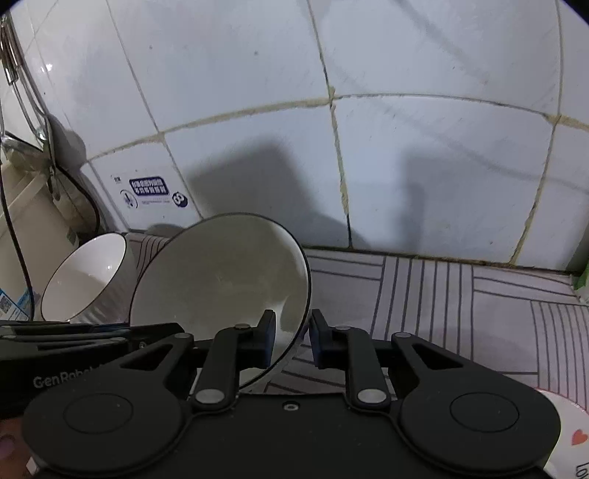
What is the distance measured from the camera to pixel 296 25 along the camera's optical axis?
0.116 metres

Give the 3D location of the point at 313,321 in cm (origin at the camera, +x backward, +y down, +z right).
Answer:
(-12.2, 3.0, 1.1)

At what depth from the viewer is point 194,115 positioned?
0.601ft

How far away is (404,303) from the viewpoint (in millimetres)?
180

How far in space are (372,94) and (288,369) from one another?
179 millimetres

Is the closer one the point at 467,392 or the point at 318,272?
the point at 467,392

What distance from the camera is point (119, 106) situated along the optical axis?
0.627 ft

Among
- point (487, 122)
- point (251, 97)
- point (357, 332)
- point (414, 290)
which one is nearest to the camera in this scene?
point (357, 332)

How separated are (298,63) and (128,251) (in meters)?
0.204

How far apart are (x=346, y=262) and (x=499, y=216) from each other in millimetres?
129

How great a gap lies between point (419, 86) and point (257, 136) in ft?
0.378

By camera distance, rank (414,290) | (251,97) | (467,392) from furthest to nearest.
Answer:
(414,290) > (251,97) > (467,392)

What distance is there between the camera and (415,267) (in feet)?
0.641

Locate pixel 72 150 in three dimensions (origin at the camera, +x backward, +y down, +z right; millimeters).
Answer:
(-256, -138, -284)

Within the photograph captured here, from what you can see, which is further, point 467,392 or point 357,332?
point 357,332

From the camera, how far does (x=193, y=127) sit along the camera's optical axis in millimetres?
192

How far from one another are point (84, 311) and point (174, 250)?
9.5cm

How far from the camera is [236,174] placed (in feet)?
0.710

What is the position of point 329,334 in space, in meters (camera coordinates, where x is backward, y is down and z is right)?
(-0.103, 0.030, 0.015)

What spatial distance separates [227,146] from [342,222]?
0.360 ft

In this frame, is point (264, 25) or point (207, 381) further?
point (264, 25)

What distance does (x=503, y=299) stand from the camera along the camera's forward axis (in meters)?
0.157

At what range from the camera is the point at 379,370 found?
0.069 metres
